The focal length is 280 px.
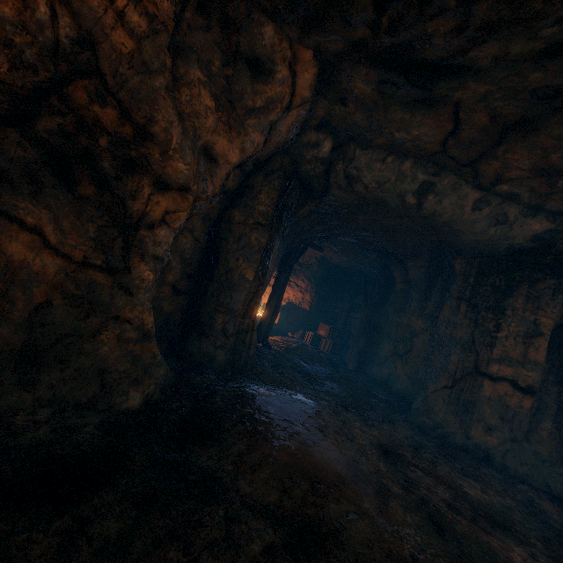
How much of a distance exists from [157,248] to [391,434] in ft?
17.0

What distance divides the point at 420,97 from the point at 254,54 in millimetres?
2449

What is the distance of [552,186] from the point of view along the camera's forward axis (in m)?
4.98

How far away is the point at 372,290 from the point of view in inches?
481

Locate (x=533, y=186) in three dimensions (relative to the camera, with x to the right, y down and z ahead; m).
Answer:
(4.60, -1.73, 5.14)

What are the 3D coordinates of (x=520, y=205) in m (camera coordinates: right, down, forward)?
(4.86, -1.55, 5.72)

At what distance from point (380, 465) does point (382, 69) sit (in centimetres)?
531

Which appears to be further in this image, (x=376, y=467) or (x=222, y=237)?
(x=222, y=237)

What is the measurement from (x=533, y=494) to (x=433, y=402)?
207 cm

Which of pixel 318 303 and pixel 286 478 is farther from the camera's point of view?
pixel 318 303

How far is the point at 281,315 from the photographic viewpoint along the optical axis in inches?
594

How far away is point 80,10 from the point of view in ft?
7.58

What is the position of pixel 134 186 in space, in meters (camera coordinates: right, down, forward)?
(-1.80, -1.16, 3.43)

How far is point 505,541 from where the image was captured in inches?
121

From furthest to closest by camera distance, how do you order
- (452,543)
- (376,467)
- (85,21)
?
(376,467) > (452,543) > (85,21)

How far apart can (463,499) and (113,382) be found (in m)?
4.66

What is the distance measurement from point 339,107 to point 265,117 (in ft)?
4.76

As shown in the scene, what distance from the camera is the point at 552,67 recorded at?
3174mm

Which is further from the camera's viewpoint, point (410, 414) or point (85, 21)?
point (410, 414)

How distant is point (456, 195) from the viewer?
585 centimetres

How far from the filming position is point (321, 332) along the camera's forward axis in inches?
561

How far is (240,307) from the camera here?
18.9 ft

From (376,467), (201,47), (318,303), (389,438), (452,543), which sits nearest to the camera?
(452,543)
